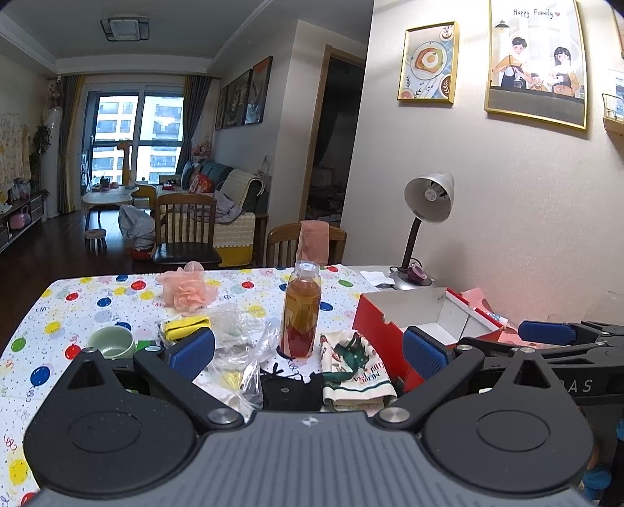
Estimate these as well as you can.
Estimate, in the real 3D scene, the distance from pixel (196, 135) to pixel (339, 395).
Roughly 501.5cm.
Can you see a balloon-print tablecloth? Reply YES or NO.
YES.
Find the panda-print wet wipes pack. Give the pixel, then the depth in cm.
I can't answer that: there isn't a panda-print wet wipes pack in the photo.
